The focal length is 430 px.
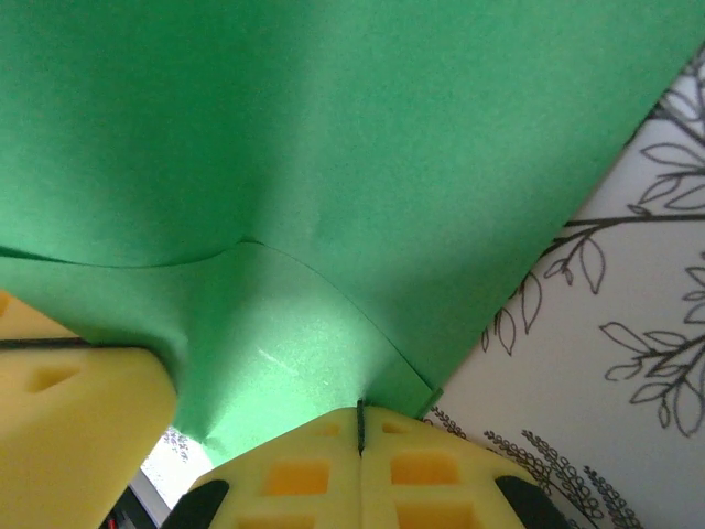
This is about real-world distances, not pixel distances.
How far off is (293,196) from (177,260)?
0.95 inches

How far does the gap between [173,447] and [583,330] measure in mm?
209

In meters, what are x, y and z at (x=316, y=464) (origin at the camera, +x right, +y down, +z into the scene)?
(-0.006, 0.033, 0.070)

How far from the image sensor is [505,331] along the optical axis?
6.6 cm

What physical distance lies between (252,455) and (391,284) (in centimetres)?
3.6

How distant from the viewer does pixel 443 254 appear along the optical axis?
66mm

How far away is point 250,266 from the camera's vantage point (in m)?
0.089

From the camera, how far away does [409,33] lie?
56 mm

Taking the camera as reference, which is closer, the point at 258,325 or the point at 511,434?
the point at 511,434

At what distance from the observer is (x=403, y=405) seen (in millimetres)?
83

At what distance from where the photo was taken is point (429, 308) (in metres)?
0.072

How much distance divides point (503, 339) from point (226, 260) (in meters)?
0.054

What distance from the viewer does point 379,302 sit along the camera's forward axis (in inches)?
3.03

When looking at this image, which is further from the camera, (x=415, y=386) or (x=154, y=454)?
(x=154, y=454)

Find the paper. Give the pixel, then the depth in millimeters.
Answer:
(332, 165), 72 millimeters

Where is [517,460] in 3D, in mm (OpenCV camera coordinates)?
(27, 32, 70)

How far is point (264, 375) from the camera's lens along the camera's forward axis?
0.344 feet
